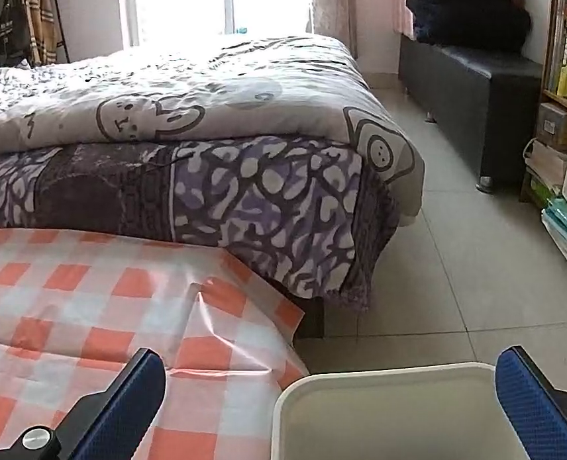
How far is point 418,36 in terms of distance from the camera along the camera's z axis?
61.12 inches

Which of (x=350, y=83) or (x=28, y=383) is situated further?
(x=350, y=83)

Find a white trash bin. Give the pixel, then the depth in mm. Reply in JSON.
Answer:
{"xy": [399, 390], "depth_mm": 345}

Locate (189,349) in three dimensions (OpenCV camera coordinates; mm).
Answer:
(-96, 119, 393)

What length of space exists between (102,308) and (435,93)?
1.536 metres

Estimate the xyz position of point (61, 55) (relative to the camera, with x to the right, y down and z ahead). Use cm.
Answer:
(-159.8, -122.0, 238.6)

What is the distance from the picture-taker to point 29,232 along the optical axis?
23.69 inches

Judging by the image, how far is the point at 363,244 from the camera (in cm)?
59.1

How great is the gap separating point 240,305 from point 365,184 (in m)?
0.265

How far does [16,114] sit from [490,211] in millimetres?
1242

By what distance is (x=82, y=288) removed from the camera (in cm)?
47.4

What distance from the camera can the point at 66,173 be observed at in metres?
0.608

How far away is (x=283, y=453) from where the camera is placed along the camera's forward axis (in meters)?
0.292

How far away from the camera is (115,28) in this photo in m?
2.364

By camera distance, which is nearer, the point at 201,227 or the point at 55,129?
the point at 201,227

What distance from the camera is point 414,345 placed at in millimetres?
700

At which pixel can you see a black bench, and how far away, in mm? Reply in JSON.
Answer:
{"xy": [465, 72], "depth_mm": 1153}

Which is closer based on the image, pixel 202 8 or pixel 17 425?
pixel 17 425

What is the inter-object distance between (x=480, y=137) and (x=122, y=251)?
3.338 feet
